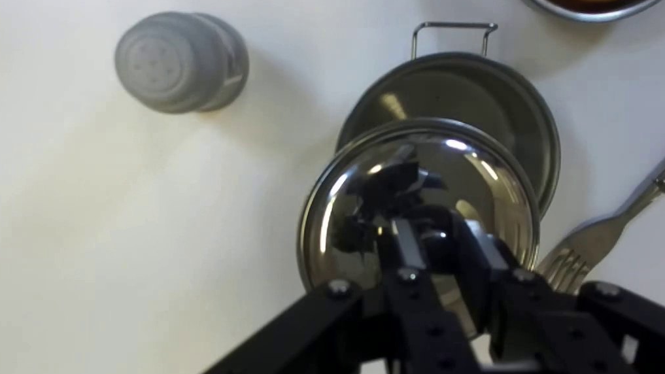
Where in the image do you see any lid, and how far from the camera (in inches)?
(435, 161), 7.3 in

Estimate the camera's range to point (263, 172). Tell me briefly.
In this image, the depth of point (263, 172) is roughly 9.7 in.

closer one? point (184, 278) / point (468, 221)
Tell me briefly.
Out of point (184, 278) and point (468, 221), closest to the camera is point (468, 221).

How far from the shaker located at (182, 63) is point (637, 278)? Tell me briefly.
The distance from point (637, 278) to the shaker located at (182, 63) is 10.2 in.

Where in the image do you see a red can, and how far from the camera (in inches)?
I'd need a view that shows the red can, and this one doesn't.

